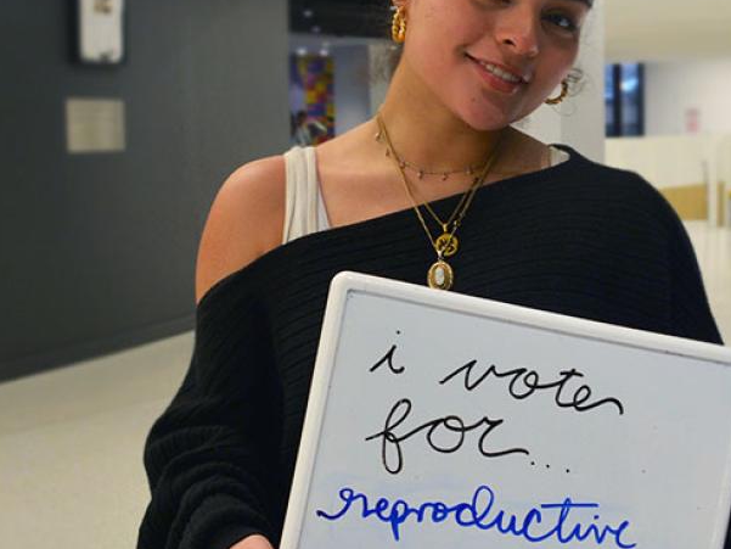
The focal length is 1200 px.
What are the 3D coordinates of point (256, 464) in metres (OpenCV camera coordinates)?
(-0.07, 0.12, 0.74)

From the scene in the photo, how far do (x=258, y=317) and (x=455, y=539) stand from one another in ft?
0.62

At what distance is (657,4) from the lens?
1063 mm

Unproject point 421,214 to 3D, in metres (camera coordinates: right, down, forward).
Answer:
(0.03, -0.04, 0.71)

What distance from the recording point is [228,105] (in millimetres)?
837

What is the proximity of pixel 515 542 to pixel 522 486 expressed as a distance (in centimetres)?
3

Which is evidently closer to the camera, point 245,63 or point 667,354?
point 667,354

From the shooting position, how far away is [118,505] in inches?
46.3

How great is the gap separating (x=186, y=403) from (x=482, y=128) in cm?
24

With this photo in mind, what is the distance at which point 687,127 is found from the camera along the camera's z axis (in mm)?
1040

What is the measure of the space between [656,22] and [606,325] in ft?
2.04

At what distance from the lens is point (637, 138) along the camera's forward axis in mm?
938

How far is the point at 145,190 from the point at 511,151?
30cm

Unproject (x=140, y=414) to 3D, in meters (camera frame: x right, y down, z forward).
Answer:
(-0.20, 0.12, 1.09)

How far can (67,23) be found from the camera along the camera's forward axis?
1.12 meters

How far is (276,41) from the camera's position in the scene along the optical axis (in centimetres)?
85

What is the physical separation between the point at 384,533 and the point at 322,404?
0.08m

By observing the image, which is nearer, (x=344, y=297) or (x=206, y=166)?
(x=344, y=297)

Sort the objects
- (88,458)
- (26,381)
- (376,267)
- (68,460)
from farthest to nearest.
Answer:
(26,381) → (68,460) → (88,458) → (376,267)

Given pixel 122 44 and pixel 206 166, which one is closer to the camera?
pixel 206 166

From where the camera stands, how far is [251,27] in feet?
2.85

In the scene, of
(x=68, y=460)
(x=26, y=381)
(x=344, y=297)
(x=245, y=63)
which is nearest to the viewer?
(x=344, y=297)

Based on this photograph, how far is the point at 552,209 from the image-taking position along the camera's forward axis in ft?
2.31
